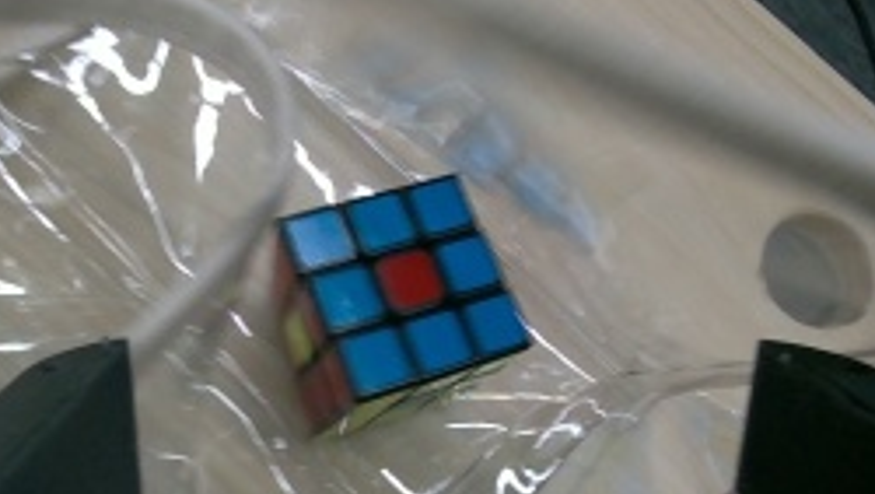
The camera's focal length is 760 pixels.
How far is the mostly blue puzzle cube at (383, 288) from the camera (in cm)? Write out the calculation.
Physical size: about 5.9 cm
Edge pixels: (350, 205), (427, 397)
Apparent size = sqrt((427 - 350)^2 + (397 - 205)^2) = 207 px
Depth = focal length * physical size / apparent size = 760 * 5.9 / 207 = 21.7 cm
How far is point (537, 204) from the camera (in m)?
0.291
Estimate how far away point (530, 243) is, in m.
0.286
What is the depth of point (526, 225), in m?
0.288
